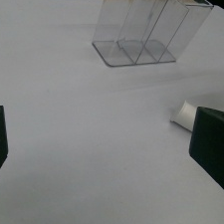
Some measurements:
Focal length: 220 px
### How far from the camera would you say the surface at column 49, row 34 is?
298 mm

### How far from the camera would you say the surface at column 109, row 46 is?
279 mm

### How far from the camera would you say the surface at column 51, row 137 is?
191 mm

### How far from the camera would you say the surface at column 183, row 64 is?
354 mm

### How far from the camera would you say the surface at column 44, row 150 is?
180 mm

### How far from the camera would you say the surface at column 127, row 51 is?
284 mm

